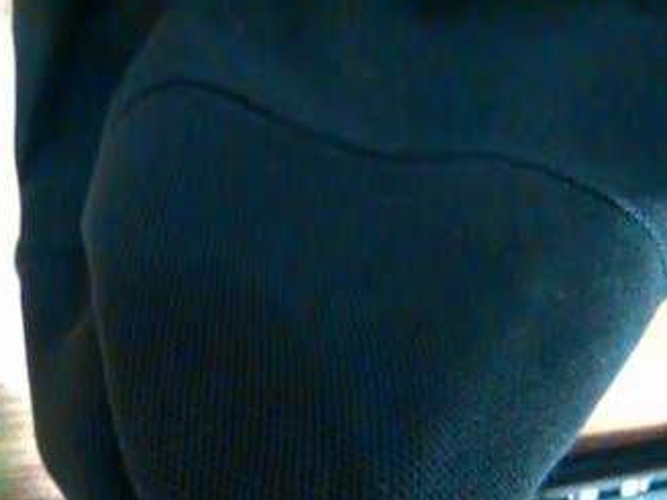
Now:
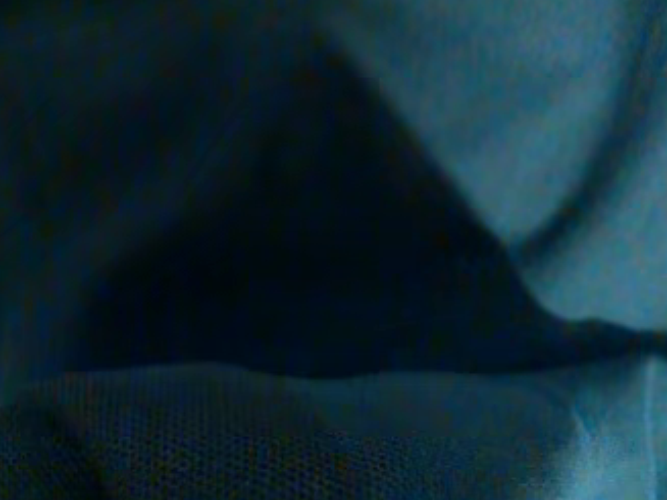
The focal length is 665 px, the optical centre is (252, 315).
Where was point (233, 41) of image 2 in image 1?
out of view
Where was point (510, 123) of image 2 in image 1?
out of view
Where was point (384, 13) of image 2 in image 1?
out of view
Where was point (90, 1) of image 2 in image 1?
out of view
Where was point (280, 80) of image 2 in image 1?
out of view
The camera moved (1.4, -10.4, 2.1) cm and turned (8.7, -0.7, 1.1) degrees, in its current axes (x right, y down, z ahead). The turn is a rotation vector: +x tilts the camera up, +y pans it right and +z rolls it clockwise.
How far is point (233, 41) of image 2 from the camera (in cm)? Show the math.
Same point in image 1: out of view, so can't triangulate
Depth ≈ 14.1 cm
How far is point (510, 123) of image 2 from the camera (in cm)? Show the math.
Same point in image 1: out of view, so can't triangulate
Depth ≈ 15.9 cm
